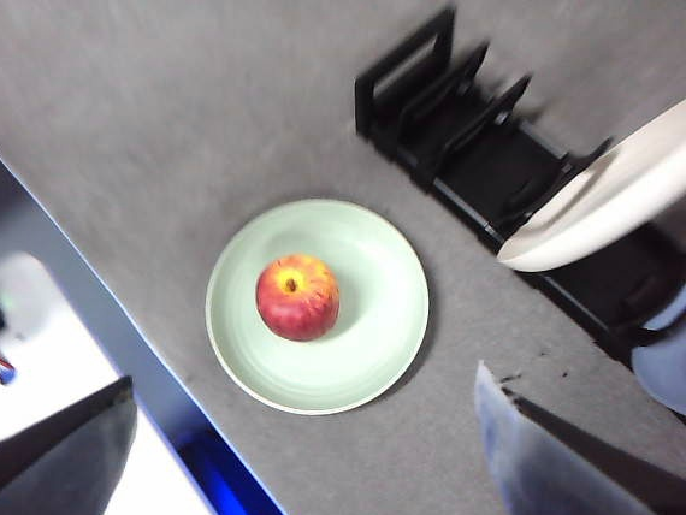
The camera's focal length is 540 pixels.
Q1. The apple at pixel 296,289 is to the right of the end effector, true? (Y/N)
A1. N

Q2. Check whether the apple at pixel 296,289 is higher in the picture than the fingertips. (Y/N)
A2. Y

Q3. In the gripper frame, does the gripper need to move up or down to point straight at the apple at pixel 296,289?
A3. down

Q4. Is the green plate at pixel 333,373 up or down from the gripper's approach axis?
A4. down

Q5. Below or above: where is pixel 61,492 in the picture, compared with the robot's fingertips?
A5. below

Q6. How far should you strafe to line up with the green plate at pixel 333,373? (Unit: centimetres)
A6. 2.2 centimetres right

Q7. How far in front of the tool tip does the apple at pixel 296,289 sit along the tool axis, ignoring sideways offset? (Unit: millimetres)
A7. 298 millimetres

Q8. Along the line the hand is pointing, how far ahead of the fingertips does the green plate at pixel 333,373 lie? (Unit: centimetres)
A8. 30.3 centimetres

